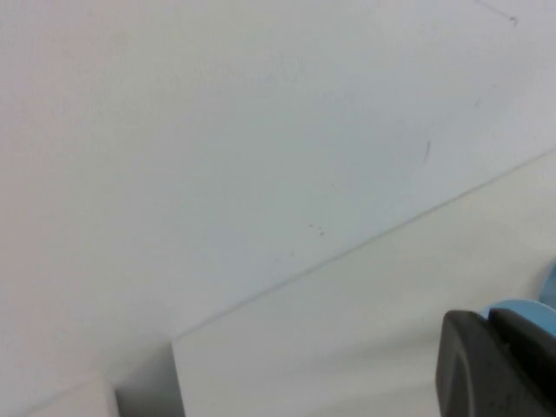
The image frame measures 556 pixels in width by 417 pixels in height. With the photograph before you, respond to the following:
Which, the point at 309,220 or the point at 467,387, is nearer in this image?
the point at 467,387

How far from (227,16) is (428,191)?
13.45 inches

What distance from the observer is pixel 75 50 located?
41.9 centimetres

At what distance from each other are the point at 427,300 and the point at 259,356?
0.645ft

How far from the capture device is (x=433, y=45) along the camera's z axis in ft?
1.77

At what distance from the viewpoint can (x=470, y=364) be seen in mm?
88

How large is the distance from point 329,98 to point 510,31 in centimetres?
21.3

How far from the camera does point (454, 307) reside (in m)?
0.56

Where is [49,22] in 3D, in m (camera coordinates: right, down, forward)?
(-0.170, -0.147, 0.401)

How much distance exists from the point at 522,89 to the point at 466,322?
597mm

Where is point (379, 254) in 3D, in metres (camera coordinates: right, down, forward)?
(0.129, 0.048, 0.648)

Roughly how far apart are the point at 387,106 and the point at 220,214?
214 mm

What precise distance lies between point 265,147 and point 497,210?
1.017ft

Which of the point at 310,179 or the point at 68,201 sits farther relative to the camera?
the point at 310,179

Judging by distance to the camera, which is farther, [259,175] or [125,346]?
[125,346]

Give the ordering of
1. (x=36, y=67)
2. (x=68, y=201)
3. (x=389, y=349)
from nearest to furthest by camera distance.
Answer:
(x=36, y=67), (x=68, y=201), (x=389, y=349)

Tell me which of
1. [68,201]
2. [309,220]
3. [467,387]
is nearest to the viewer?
[467,387]

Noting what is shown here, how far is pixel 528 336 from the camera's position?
0.313 feet

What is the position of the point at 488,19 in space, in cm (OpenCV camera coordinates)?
(22.1, -20.2, 54.6)

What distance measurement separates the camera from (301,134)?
54.3 centimetres

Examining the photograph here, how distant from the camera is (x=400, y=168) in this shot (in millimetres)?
620

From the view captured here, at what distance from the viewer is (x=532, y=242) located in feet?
1.96

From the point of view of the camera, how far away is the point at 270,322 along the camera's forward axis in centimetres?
61.7
